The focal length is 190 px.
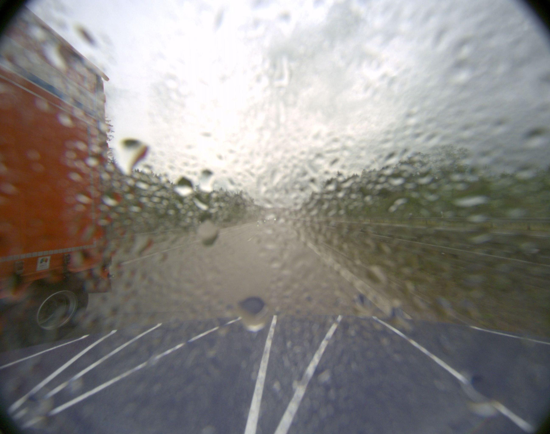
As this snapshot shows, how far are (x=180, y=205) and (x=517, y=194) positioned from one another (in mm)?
48205

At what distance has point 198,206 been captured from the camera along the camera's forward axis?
3067 cm

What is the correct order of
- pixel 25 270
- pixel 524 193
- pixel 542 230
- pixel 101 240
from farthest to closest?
pixel 524 193, pixel 542 230, pixel 101 240, pixel 25 270

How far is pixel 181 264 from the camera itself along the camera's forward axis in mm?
6799

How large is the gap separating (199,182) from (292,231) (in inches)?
2149

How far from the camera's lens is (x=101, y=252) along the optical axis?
3.13 meters

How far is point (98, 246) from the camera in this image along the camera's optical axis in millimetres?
3098

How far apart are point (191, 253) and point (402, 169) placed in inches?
3510

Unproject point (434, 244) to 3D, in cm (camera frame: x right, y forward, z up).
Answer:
(356, 435, -57)

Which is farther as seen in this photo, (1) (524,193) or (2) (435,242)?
(1) (524,193)

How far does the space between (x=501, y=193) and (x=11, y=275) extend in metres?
54.0

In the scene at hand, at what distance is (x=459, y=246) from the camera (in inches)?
148

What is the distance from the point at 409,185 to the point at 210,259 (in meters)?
88.6

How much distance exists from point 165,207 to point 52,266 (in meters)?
20.9

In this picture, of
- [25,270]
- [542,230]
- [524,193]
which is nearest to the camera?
[25,270]

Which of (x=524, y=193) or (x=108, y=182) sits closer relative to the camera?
(x=108, y=182)

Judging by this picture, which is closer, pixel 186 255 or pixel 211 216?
pixel 186 255

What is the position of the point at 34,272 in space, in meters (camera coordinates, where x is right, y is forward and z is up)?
(-2.82, 2.25, -0.62)

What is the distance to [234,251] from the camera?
9.42m

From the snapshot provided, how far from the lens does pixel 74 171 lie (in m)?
2.74

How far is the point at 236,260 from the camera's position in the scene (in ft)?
24.2

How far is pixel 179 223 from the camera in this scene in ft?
76.4

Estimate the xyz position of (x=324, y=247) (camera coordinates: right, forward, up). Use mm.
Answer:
(2498, 10006, -1481)
